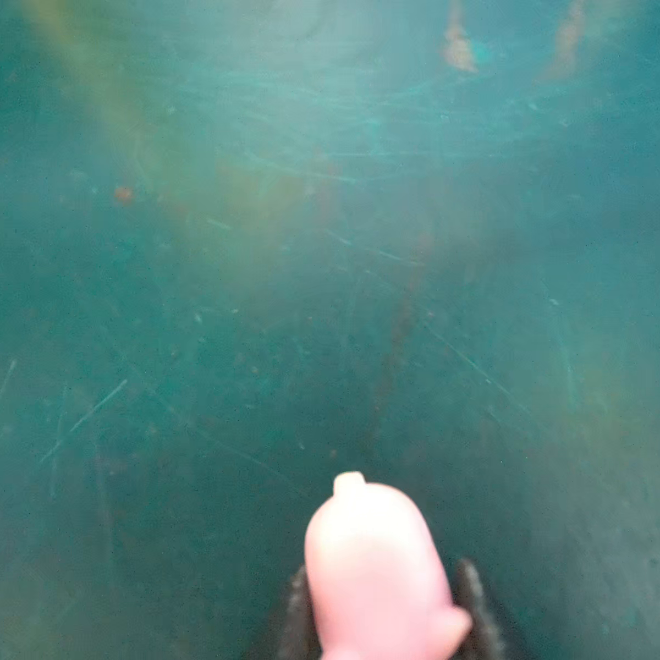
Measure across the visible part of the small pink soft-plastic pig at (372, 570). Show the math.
True span ≈ 2.9 cm
Endpoints: (308, 581), (439, 559)
Apparent span = √((439 - 308)² + (581 - 559)²) = 133 px
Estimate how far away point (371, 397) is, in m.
0.109
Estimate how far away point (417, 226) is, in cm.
12.3
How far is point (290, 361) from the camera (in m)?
0.110
